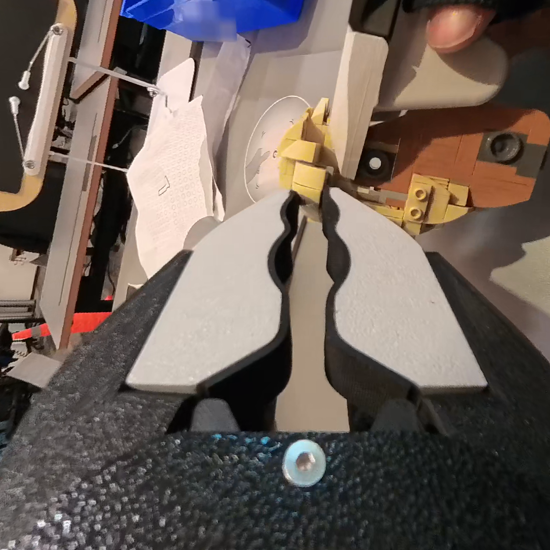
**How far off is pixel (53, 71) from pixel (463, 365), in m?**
Around 0.628 m, point to point.

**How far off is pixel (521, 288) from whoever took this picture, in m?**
Estimated at 0.165 m.

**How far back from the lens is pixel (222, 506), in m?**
About 0.051 m from the camera.

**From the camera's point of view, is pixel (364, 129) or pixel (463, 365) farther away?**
I think pixel (364, 129).

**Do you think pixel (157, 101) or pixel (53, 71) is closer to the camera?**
Pixel (53, 71) is the nearer one.

